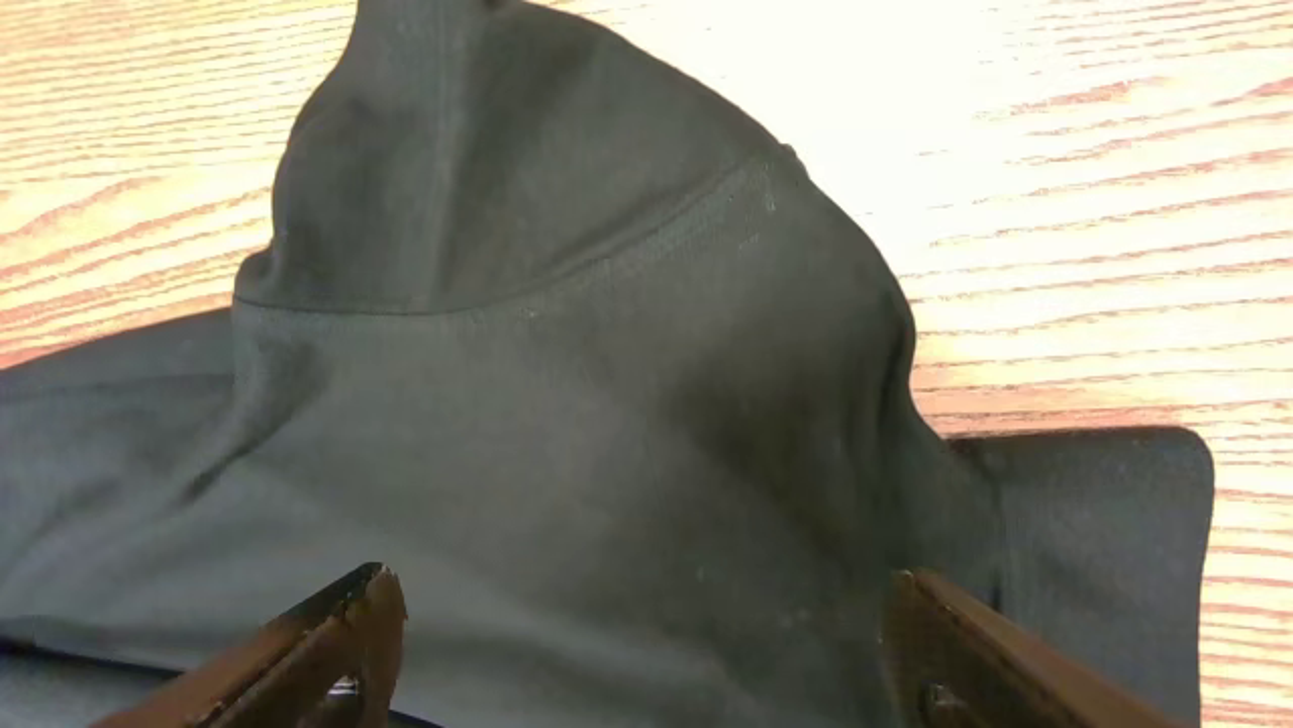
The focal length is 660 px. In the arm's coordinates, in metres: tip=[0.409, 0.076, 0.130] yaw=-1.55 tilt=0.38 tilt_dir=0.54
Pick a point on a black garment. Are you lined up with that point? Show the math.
Black garment: at (536, 391)
Where the gripper would land: (719, 425)
Gap right in the picture: about -0.068 m
Gap up in the picture: about 0.008 m
Picture right, in the arm's axes = (cos(yaw), sin(yaw)) = (cos(-1.55), sin(-1.55)) = (0.021, -1.000)
Picture up, in the arm's axes = (-sin(yaw), cos(yaw)) = (1.000, 0.021)
Move = gap right * picture right + gap up * picture up = -0.068 * (0.021, -1.000) + 0.008 * (1.000, 0.021) = (0.007, 0.068) m
New position = tip + move = (0.409, 0.076) + (0.007, 0.068) = (0.416, 0.144) m
Length of the move = sqrt(0.007^2 + 0.068^2) = 0.068 m
Lined up (within 0.02 m)? 0.068 >= 0.02, so no
